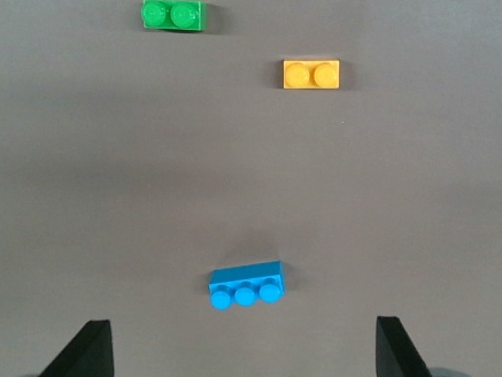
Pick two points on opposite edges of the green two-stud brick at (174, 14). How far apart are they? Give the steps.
True size ≈ 6.7 cm
Endpoints: (141, 12), (204, 16)
Size in pixels = √((204 − 141)² + (16 − 12)²) = 63 px
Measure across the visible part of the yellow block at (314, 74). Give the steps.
True size ≈ 5.9 cm
Endpoints: (284, 74), (338, 74)
Size in pixels = 338 − 284 = 54 px
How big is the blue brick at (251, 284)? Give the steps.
True size ≈ 9.8 cm
Endpoints: (209, 291), (283, 280)
Size in pixels = √((283 − 209)² + (291 − 280)²) = 75 px
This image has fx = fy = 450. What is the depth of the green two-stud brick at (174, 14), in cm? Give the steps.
Distance = focal length × true size / size in pixels = 450 × 6.7 / 63 = 47.9 cm
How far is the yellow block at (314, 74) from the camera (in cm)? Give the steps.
Distance = focal length × true size / size in pixels = 450 × 5.9 / 54 = 49.2 cm
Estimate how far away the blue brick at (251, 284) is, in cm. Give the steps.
Distance = focal length × true size / size in pixels = 450 × 9.8 / 75 = 58.8 cm
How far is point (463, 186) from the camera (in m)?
0.571
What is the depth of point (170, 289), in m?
0.624
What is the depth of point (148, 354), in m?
0.656
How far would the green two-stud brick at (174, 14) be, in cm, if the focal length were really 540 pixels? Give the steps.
Distance = focal length × true size / size in pixels = 540 × 6.7 / 63 = 57.4 cm
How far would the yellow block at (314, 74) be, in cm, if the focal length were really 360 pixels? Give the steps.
Distance = focal length × true size / size in pixels = 360 × 5.9 / 54 = 39.3 cm
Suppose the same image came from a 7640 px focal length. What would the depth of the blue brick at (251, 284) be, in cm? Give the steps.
Distance = focal length × true size / size in pixels = 7640 × 9.8 / 75 = 998.3 cm
